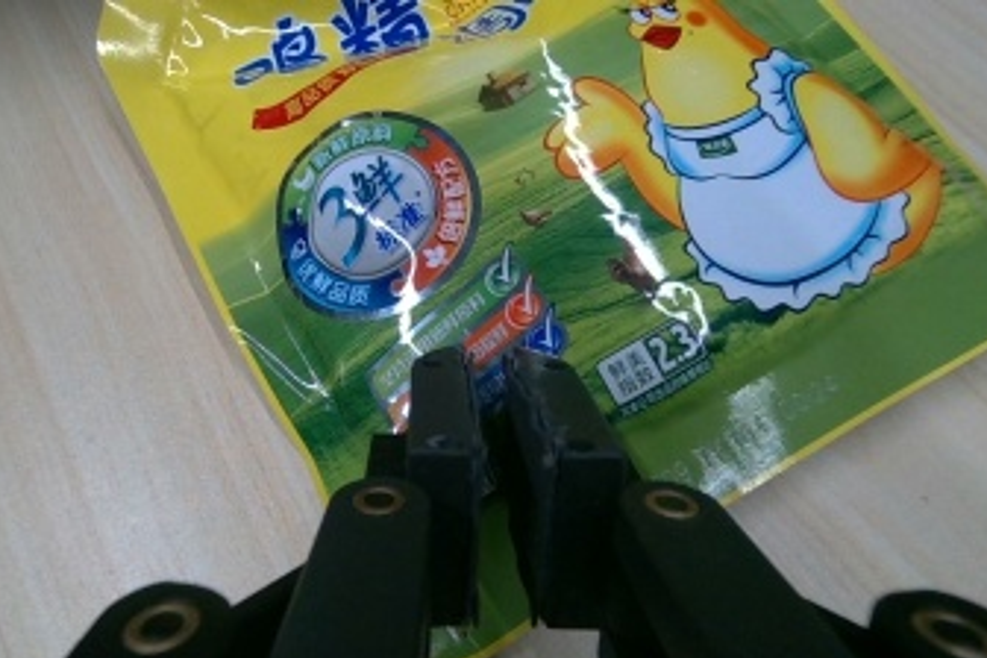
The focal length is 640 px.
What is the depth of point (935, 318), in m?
0.114
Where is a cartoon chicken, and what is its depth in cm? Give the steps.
Pixel: (768, 163)
Endpoints: (644, 86), (889, 269)
Span in the image = √((889 - 644)² + (269 - 86)²) = 306 px
Physical span ≈ 5.6 cm
Depth = focal length · physical span / span in the image = 640 · 5.6 / 306 = 11.7 cm
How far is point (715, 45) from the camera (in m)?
0.126
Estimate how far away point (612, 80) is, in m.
0.124
